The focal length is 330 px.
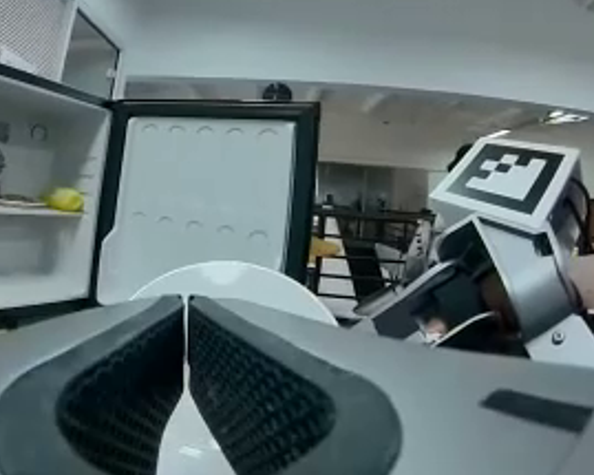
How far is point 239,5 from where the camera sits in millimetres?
2575

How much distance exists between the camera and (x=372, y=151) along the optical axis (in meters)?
4.444

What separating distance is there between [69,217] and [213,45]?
8.696 feet

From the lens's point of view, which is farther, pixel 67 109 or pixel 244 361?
pixel 67 109

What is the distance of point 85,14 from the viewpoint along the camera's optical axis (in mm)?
1821

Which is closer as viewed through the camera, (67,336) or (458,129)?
(67,336)

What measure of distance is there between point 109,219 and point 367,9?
300.3cm

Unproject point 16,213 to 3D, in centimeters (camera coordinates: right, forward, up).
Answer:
(-50.5, 48.0, 1.1)

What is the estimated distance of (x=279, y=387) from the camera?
8.4 cm

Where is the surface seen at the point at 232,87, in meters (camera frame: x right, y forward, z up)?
(-0.541, 2.845, 1.372)

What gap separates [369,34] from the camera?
8.747 ft

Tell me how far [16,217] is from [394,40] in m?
3.087

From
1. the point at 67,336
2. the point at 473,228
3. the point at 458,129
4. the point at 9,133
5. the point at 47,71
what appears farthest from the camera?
the point at 458,129

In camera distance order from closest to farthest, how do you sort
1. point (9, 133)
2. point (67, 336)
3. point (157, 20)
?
point (67, 336) → point (9, 133) → point (157, 20)

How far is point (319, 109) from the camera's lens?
0.556 meters

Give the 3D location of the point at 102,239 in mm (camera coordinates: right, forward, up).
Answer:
(-380, 606, -23)

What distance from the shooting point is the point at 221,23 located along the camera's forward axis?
8.541 ft

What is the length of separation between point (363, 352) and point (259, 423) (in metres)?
0.033

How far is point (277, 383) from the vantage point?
0.276 feet

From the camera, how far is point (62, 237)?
64.9 cm

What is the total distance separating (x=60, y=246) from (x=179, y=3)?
9.924 ft

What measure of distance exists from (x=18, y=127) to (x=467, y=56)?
339.7 centimetres

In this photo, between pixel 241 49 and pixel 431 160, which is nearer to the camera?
pixel 241 49
